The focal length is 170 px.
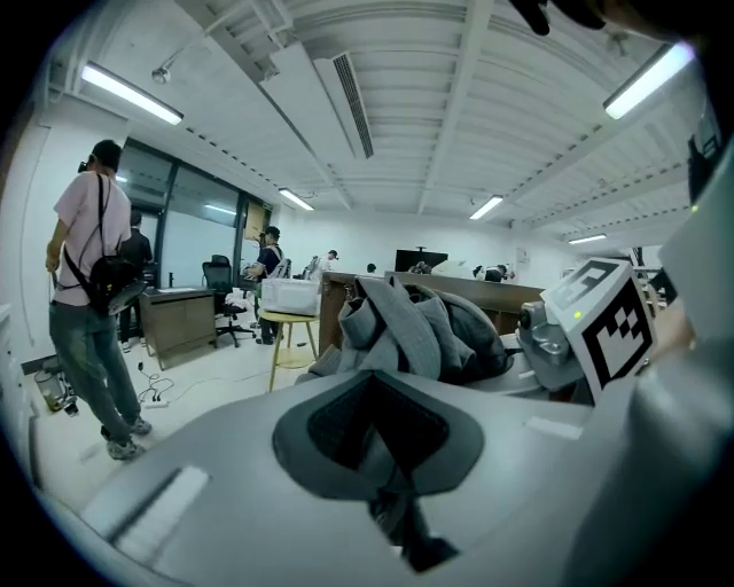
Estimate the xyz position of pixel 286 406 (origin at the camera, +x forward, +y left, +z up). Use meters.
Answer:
(0.059, 0.034, -0.051)

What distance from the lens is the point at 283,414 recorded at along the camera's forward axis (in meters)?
0.054

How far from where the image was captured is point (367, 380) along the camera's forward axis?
0.090m

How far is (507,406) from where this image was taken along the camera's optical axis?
5.3cm

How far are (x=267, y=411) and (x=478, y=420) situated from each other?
0.083 metres

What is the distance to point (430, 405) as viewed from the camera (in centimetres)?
6.1

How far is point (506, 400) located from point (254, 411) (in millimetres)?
108

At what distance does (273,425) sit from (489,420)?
3.19 inches

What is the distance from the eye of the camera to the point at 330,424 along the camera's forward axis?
0.066m

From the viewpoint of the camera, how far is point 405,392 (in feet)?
0.235

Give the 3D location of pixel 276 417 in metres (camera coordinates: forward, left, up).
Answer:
(0.052, 0.035, -0.051)

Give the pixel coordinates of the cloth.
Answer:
(412, 327)

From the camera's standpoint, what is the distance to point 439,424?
0.055 meters

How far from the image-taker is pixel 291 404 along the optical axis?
60 mm
